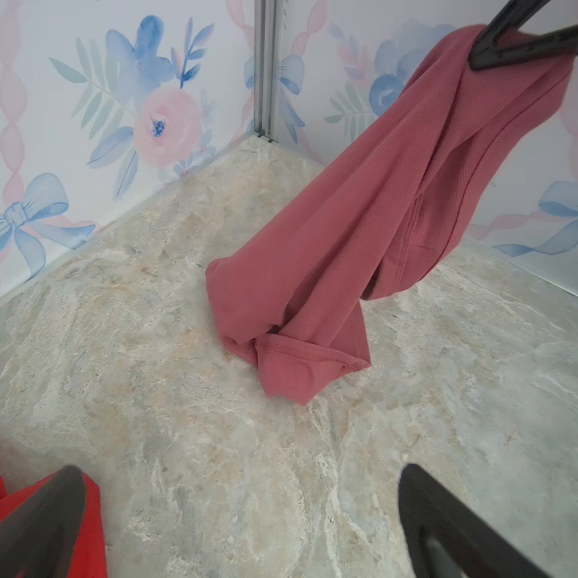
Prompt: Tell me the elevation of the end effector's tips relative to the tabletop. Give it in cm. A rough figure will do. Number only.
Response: 26

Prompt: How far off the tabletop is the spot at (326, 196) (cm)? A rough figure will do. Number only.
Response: 18

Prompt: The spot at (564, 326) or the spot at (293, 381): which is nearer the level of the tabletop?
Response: spot at (564, 326)

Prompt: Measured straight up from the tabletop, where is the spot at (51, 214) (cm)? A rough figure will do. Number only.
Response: 5

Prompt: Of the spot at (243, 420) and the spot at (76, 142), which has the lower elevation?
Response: spot at (243, 420)

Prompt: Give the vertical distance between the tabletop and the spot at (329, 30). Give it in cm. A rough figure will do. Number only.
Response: 17

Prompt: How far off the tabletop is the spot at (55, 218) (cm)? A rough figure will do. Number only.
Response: 4

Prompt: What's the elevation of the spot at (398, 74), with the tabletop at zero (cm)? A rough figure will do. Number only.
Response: 14

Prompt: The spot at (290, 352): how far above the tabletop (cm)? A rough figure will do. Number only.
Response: 5

